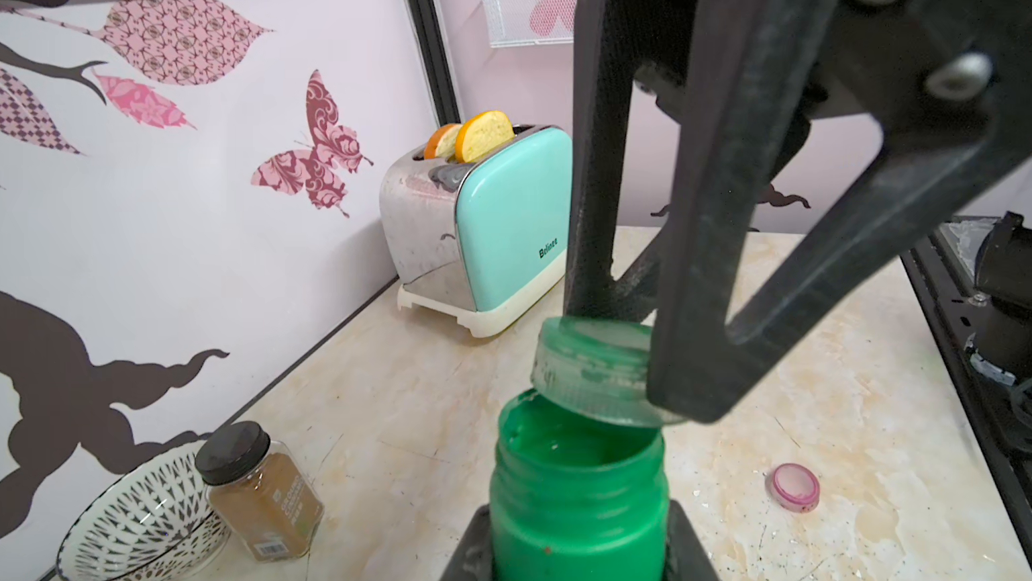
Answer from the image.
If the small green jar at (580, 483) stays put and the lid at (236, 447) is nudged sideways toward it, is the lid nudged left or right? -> Right
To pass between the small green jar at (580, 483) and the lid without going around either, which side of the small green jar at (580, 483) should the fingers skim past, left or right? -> Left
